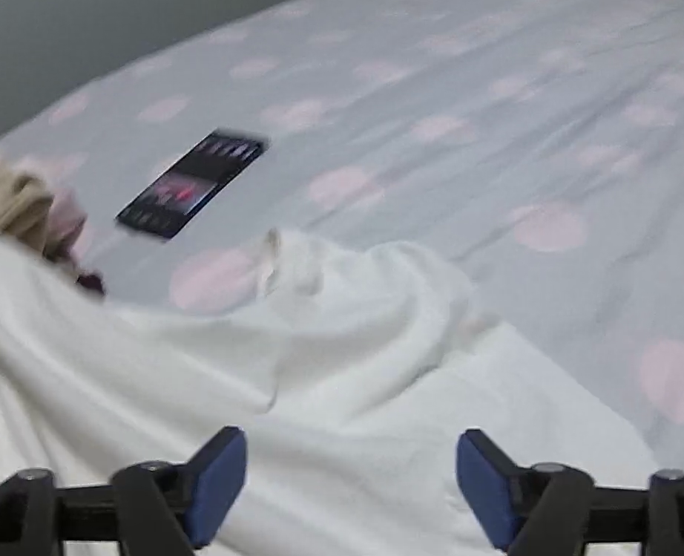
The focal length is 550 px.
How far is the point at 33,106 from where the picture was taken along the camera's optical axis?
139.9cm

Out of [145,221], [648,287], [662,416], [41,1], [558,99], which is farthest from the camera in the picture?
[41,1]

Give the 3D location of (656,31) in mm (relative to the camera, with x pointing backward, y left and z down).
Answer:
(-802, -551, -447)

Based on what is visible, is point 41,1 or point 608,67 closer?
point 608,67

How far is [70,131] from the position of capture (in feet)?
2.232

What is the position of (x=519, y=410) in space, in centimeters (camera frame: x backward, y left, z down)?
(-33.2, -11.2, 8.3)

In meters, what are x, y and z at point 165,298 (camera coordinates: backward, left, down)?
(-0.428, 0.140, 0.016)

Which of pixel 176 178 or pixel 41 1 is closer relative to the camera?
pixel 176 178

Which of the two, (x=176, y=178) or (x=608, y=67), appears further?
(x=608, y=67)

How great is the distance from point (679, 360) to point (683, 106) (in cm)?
43.6

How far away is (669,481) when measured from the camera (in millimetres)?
80

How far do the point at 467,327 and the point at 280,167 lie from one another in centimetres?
26.6

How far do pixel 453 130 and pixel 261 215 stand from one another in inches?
9.06

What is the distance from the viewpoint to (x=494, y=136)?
1.832ft

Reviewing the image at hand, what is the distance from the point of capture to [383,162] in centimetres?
53.5

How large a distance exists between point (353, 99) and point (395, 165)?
0.157 metres

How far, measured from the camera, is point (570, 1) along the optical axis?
91.3 cm

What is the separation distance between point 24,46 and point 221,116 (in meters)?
1.095

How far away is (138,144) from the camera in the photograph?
62.0 cm

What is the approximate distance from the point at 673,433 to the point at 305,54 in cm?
68.0

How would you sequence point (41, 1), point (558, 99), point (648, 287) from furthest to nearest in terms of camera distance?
point (41, 1), point (558, 99), point (648, 287)

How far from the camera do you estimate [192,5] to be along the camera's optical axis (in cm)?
156.9

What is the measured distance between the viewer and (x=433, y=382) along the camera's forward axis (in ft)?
1.125
